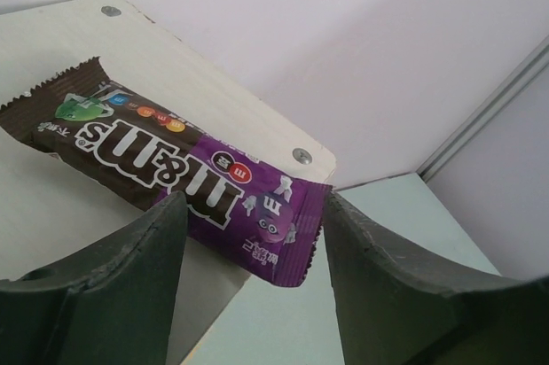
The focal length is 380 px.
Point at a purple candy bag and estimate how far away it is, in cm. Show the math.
Position in the image: (82, 118)
Edge pixels: (34, 88), (315, 242)
Size in the image = √((315 − 34)² + (242 − 88)²) = 320 px
Actual size ≈ 14.1 cm
Distance = focal length × actual size / size in the image = 380 × 14.1 / 320 = 16.7 cm
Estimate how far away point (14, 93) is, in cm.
17.9
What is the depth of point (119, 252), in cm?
8.7
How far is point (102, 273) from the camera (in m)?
0.073
